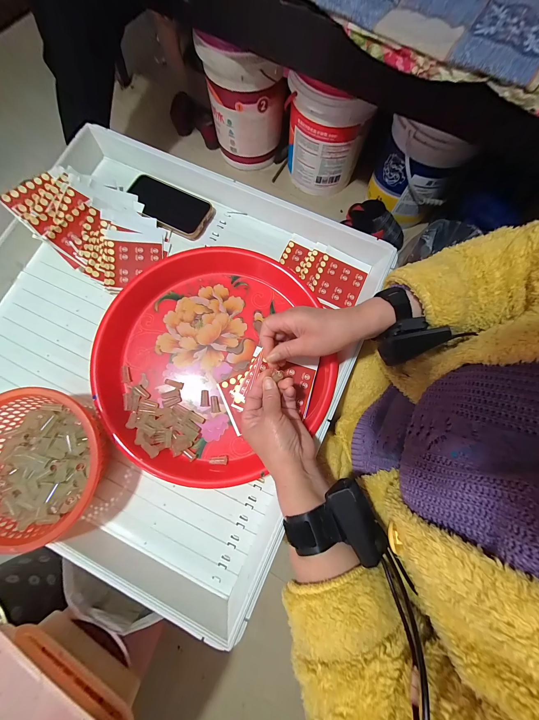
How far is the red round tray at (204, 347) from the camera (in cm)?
35.4
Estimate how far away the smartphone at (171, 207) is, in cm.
42.0
